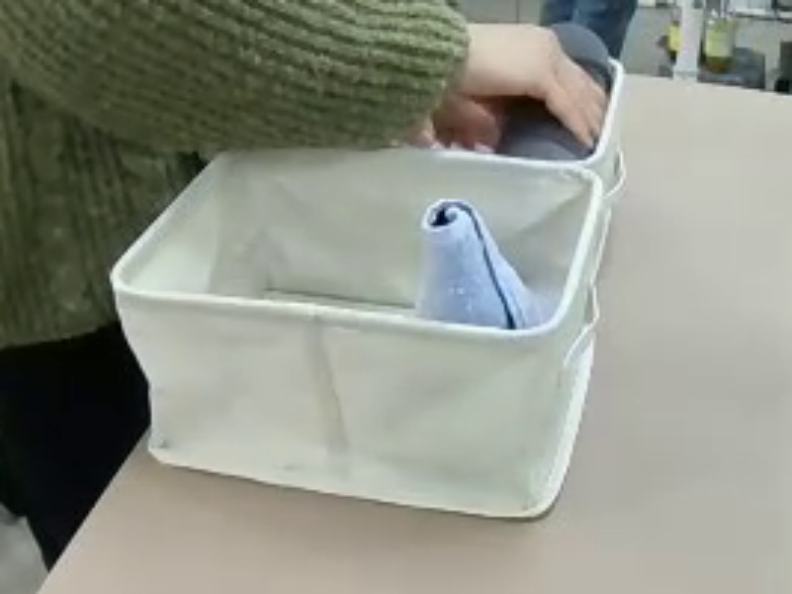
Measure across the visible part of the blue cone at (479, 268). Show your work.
True size ≈ 5.7 cm
Opposite edges: (476, 324), (483, 223)
Apparent size = sqrt((483 - 476)^2 + (324 - 223)^2) = 101 px
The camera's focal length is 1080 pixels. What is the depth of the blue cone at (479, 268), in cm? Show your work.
Distance = focal length * true size / apparent size = 1080 * 5.7 / 101 = 61.0 cm
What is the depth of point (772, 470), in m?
0.71
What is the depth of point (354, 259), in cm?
81.8
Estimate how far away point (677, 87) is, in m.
1.22
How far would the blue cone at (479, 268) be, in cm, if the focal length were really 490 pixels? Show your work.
Distance = focal length * true size / apparent size = 490 * 5.7 / 101 = 27.7 cm
